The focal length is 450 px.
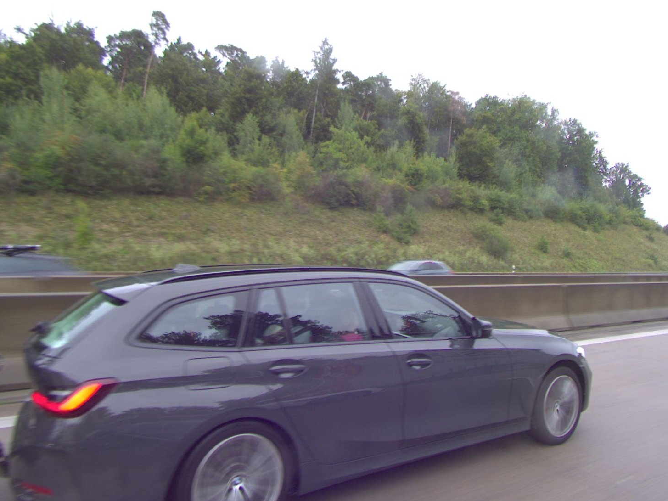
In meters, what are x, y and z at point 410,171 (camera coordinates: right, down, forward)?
(8.43, -8.35, 50.26)

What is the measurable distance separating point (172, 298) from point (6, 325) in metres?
0.79

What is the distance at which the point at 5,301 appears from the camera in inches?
78.7

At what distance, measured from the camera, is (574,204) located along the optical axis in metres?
72.1

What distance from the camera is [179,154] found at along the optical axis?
3558 centimetres

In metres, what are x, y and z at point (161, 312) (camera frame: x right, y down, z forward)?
(-1.38, 0.48, 3.57)

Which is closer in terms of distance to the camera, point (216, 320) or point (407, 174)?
point (216, 320)

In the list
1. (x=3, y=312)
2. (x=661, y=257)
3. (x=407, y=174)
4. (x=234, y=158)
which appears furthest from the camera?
(x=661, y=257)

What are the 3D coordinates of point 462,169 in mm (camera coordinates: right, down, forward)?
(22475, -13664, 80385)

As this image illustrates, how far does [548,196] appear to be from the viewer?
6845 cm

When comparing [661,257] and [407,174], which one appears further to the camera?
[661,257]

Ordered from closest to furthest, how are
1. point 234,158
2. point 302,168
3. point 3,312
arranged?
point 3,312
point 234,158
point 302,168

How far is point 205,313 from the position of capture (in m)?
2.45

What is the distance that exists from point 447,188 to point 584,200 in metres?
34.8

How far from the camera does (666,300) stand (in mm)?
13389

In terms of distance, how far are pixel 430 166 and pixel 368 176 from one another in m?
28.9

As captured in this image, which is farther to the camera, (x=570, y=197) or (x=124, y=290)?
(x=570, y=197)

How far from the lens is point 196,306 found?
2.37 metres

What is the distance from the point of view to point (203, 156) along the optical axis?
35.2 meters

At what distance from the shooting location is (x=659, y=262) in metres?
71.7

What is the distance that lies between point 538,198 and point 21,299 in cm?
7344

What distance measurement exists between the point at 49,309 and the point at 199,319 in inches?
45.0

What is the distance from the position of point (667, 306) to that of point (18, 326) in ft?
52.3
